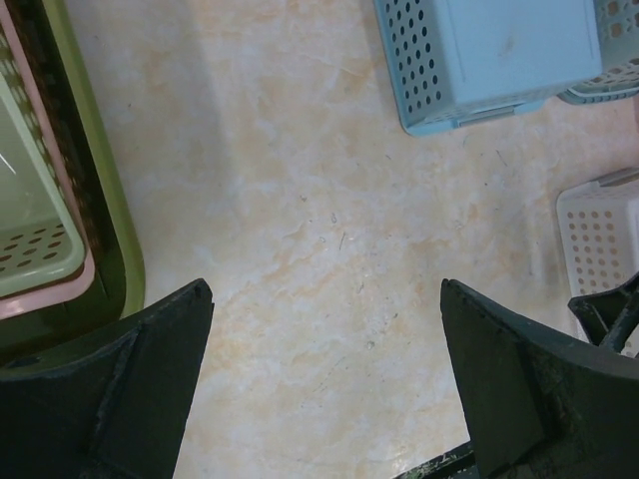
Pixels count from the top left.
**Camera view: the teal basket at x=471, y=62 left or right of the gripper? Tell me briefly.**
Right, judging by the image.

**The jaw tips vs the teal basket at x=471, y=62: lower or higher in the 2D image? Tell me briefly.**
The jaw tips are lower in the 2D image.

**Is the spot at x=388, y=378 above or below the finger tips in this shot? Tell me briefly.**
The spot at x=388, y=378 appears below the finger tips in the shot.

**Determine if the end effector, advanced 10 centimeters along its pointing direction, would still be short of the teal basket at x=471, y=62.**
yes

